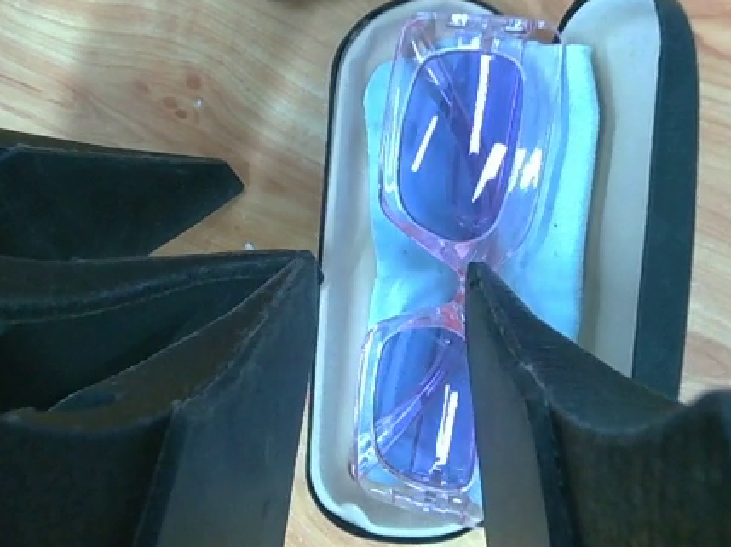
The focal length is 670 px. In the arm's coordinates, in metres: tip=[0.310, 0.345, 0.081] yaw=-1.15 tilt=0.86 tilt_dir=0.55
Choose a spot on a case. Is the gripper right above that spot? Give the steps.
Case: pixel (636, 29)
Spot straight below the gripper: (412, 260)
Gap right in the picture ~ 0.055 m
Gap up in the picture ~ 0.057 m
Picture right, in the arm's axes = (cos(yaw), sin(yaw)) = (cos(-1.15), sin(-1.15)) = (0.408, -0.913)
Picture up, in the arm's axes = (-sin(yaw), cos(yaw)) = (0.913, 0.408)
Move = gap right * picture right + gap up * picture up = 0.055 * (0.408, -0.913) + 0.057 * (0.913, 0.408) = (0.074, -0.027) m
Target = tip + move = (0.310, 0.345) + (0.074, -0.027) = (0.384, 0.318) m
Distance to move = sqrt(0.074**2 + (-0.027)**2) = 0.079 m
Lined up (within 0.02 m)? 0.079 >= 0.02, so no
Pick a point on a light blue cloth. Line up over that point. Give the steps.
Light blue cloth: pixel (413, 282)
Spot straight below the gripper: (412, 260)
Gap right in the picture ~ 0.000 m
Gap up in the picture ~ -0.005 m
Picture right, in the arm's axes = (cos(yaw), sin(yaw)) = (cos(-1.15), sin(-1.15)) = (0.408, -0.913)
Picture up, in the arm's axes = (-sin(yaw), cos(yaw)) = (0.913, 0.408)
Move = gap right * picture right + gap up * picture up = 0.000 * (0.408, -0.913) + (-0.005) * (0.913, 0.408) = (-0.005, -0.002) m
Target = tip + move = (0.310, 0.345) + (-0.005, -0.002) = (0.305, 0.343) m
Distance to move = sqrt((-0.005)**2 + (-0.002)**2) = 0.005 m
Lined up before the move (within 0.02 m)? 0.005 < 0.02, so yes
